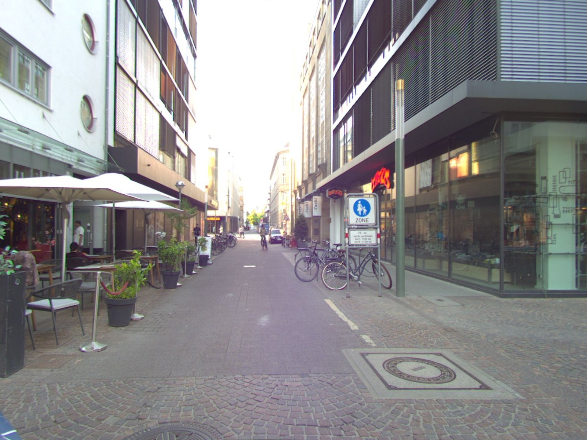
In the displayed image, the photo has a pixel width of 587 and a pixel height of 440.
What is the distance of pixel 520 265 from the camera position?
8.79 metres

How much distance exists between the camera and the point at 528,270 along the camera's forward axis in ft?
27.3

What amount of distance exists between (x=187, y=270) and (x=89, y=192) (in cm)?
508

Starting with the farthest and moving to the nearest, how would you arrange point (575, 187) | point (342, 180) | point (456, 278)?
point (342, 180) → point (456, 278) → point (575, 187)

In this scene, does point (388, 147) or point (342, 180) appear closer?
point (388, 147)

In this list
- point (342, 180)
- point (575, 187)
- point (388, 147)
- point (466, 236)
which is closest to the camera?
point (575, 187)

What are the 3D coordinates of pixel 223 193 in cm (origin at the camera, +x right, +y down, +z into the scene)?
(-1384, -497, 7088)

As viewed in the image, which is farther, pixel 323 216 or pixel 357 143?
pixel 323 216

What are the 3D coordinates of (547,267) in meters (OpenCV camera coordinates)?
(5.62, 1.01, 8.53)

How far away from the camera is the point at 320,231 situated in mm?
31537

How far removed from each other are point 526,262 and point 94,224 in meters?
14.0

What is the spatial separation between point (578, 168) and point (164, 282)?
10.3 m

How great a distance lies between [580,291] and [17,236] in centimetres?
1739

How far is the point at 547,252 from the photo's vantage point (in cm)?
841

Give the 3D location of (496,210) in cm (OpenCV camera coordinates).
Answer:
(1254, -59, 2361)

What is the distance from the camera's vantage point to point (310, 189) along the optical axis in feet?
106

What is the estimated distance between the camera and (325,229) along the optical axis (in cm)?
2676

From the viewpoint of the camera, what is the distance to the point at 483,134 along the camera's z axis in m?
9.99

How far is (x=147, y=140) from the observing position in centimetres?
1928

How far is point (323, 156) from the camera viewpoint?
28.9m

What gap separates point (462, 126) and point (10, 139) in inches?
437

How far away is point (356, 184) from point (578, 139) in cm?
1080

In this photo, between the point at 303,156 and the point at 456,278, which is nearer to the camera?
the point at 456,278
